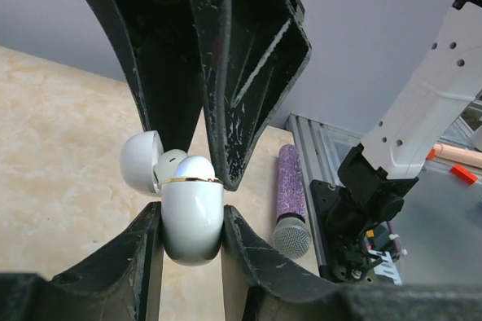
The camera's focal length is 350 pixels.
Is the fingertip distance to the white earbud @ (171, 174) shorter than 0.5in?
Nope
